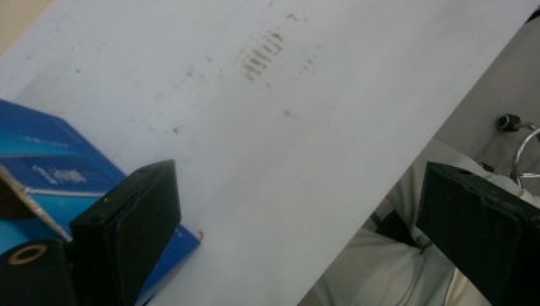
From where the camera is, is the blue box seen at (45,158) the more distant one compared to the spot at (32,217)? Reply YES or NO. YES
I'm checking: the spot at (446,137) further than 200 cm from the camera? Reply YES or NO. NO
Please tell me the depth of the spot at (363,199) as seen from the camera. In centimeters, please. 34.6
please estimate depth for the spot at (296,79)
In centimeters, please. 36.0
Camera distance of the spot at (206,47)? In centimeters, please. 36.5
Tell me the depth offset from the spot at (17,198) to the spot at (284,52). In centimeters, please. 16.6
